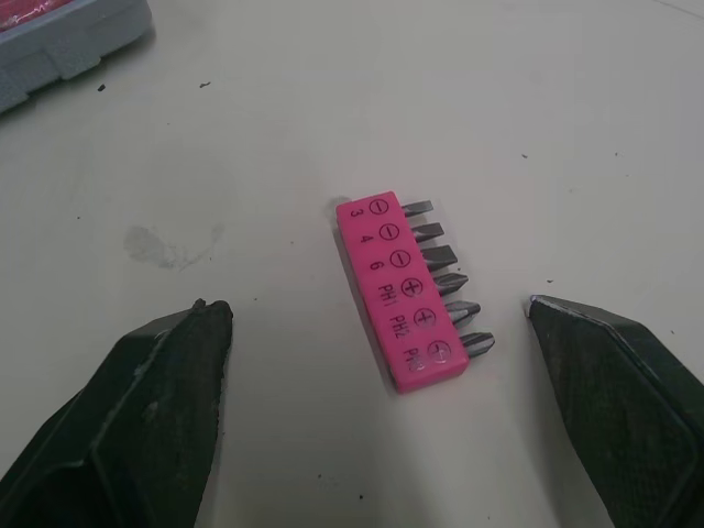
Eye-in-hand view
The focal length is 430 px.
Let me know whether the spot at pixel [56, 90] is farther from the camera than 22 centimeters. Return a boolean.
False

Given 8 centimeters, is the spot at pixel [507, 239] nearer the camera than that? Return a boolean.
False

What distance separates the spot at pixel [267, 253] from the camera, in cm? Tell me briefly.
11.5 centimeters, roughly.

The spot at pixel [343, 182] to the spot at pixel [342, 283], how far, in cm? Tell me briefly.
It comes to 3.3 centimeters.

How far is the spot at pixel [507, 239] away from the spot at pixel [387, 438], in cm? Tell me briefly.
That's roughly 5.9 centimeters.

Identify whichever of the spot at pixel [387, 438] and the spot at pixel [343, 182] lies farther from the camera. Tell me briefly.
It would be the spot at pixel [343, 182].

